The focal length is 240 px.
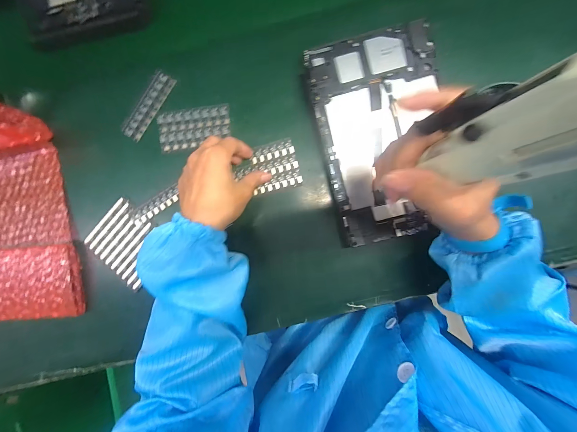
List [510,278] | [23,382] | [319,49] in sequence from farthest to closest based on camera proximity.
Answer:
[23,382]
[319,49]
[510,278]

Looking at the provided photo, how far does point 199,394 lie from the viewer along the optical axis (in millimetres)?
248

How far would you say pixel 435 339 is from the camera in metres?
0.26

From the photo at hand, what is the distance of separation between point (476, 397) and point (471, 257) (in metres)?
0.12

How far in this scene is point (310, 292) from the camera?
329mm

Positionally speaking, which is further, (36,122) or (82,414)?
(82,414)

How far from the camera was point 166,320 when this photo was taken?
0.25 m

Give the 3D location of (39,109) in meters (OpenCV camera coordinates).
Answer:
(-0.327, -0.141, 0.322)

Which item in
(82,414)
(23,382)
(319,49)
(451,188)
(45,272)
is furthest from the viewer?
(82,414)

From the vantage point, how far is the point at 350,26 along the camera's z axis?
31.3 cm

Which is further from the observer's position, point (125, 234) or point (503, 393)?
point (125, 234)

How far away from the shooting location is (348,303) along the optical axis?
1.058ft

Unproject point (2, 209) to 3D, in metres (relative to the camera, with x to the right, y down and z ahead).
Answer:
(-0.385, -0.009, 0.329)

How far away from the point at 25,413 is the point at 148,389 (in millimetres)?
607

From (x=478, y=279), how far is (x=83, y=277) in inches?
18.14

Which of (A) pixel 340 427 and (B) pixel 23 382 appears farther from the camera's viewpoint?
(B) pixel 23 382

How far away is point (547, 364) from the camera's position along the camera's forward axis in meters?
0.24

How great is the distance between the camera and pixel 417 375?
0.23 meters

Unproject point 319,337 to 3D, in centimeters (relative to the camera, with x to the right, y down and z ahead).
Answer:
(4.1, 16.3, 32.6)

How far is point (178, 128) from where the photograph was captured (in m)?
0.32

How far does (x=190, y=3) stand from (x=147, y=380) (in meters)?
0.47

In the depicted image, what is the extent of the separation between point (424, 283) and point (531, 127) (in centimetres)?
25.7

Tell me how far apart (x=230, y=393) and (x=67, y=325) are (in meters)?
0.27
